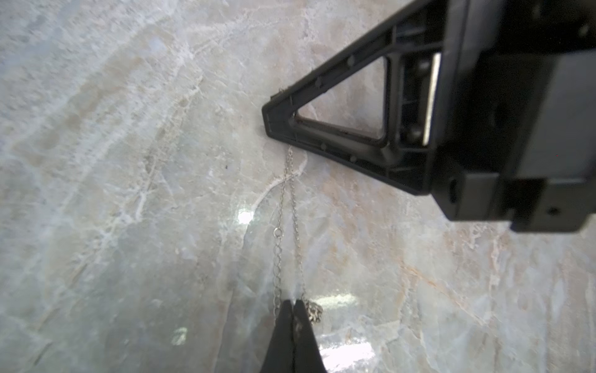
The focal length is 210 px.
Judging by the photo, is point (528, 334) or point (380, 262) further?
point (528, 334)

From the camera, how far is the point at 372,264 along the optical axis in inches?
4.63

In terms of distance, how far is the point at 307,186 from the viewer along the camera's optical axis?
11.7 centimetres

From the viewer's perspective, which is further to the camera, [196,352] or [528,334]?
[528,334]

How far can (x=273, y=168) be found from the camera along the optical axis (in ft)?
0.372

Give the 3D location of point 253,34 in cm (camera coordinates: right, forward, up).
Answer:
(-2.6, 13.1, 9.2)

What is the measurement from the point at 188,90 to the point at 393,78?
98 mm

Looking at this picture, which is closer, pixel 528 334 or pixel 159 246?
pixel 159 246

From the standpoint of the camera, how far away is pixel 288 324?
0.076m

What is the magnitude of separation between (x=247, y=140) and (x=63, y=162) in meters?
0.076

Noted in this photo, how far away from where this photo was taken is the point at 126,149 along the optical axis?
94 mm

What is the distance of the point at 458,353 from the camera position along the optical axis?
0.397 feet

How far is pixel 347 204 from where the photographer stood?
122 mm

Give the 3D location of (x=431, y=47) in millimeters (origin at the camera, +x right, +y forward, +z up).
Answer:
(43, 66, 42)

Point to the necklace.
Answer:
(295, 226)

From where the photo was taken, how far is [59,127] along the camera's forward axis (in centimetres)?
8.8

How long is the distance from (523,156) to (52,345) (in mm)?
159
